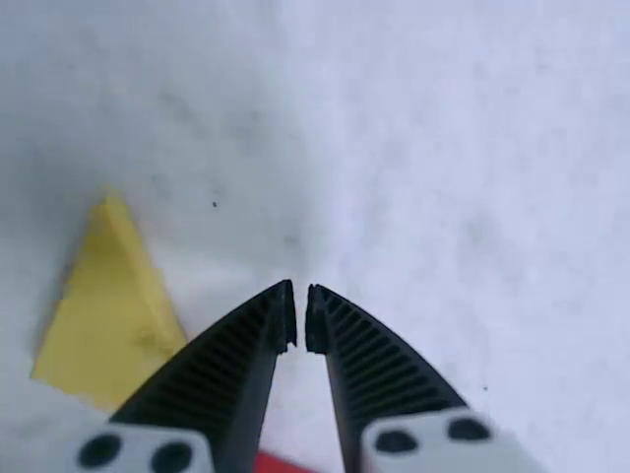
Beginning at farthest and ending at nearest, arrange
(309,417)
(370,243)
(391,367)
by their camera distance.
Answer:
(309,417)
(370,243)
(391,367)

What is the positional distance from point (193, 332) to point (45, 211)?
0.180ft

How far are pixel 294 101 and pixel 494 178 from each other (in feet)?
0.181

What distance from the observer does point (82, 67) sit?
0.110 m

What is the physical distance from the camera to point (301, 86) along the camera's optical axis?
10.8 cm

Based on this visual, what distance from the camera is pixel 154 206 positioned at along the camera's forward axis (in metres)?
0.124

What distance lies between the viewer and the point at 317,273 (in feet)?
0.426

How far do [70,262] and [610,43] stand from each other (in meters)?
0.154

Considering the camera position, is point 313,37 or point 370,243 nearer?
point 313,37

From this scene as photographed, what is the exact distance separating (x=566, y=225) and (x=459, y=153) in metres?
0.036

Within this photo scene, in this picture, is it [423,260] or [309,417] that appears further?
[309,417]

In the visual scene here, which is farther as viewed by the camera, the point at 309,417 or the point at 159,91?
the point at 309,417

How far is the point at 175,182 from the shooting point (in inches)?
4.75

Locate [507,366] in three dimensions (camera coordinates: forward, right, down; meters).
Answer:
(0.140, 0.057, 0.040)

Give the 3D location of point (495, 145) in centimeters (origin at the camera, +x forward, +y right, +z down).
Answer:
(11.2, 4.3, -2.3)

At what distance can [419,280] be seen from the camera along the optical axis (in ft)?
0.423

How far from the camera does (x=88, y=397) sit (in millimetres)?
150

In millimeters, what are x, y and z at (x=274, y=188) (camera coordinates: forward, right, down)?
(120, -14, -13)

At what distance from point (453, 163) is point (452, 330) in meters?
0.052

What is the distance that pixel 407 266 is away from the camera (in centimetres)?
12.7

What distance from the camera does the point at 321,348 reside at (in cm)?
11.4

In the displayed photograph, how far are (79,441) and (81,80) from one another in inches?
3.31

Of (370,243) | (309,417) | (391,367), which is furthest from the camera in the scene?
(309,417)
